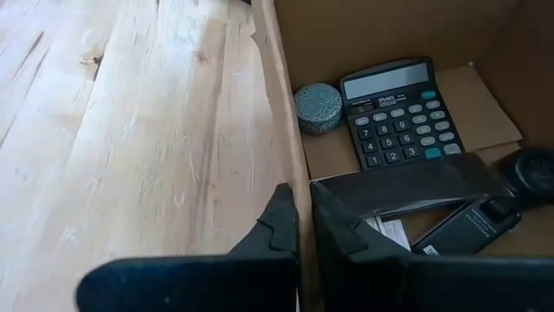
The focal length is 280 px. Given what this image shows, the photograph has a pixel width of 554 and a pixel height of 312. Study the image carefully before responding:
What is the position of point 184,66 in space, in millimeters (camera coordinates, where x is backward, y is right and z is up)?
(-325, -108, 105)

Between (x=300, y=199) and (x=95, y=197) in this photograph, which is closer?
(x=300, y=199)

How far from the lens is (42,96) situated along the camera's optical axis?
0.237 m

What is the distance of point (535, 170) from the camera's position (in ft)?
0.628

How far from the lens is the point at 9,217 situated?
195mm

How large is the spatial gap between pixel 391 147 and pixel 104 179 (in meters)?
0.239

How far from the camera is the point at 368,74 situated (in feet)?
0.803

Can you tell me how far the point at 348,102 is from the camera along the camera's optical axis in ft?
0.808

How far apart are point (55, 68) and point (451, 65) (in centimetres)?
36.5

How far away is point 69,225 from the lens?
21.1cm

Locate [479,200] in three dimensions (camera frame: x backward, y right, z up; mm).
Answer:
(-188, 137, -29)

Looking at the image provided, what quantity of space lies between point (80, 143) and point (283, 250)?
0.810 feet

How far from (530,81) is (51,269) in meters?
0.384

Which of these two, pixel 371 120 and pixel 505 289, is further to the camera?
pixel 371 120

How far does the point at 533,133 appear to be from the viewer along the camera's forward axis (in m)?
0.215

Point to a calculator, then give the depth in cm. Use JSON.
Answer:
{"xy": [398, 117], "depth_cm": 23.3}

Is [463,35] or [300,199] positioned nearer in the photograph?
[300,199]

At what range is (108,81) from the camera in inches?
10.69
